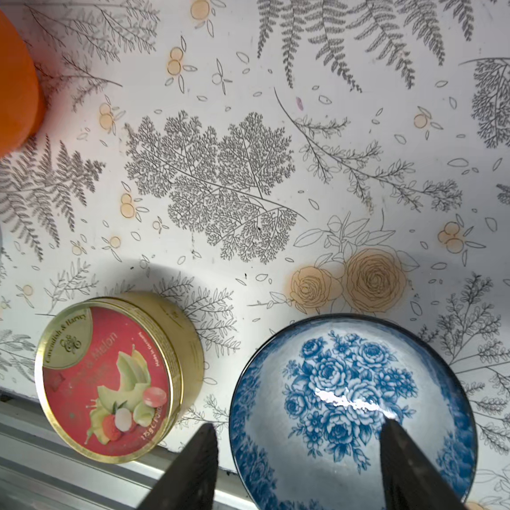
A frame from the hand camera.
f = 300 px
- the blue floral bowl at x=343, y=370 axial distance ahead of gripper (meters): 0.081
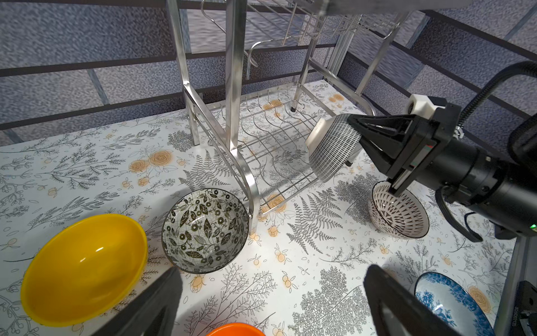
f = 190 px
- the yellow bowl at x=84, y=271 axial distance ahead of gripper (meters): 0.097
